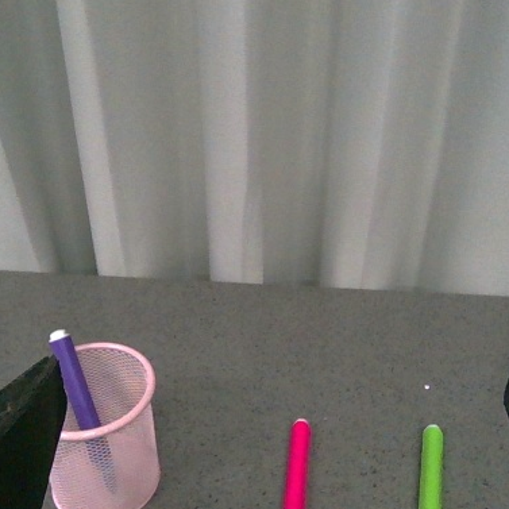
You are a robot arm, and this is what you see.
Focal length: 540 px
[request] Which object has less sideways clearance from the picture's left border, the green pen located at column 431, row 438 or the pink pen located at column 300, row 436?
[reply] the pink pen
[request] Along the camera's left-right direction, which way would the green pen located at column 431, row 438 have to move to get farther from the pink pen located at column 300, row 436: right or left?
[reply] right
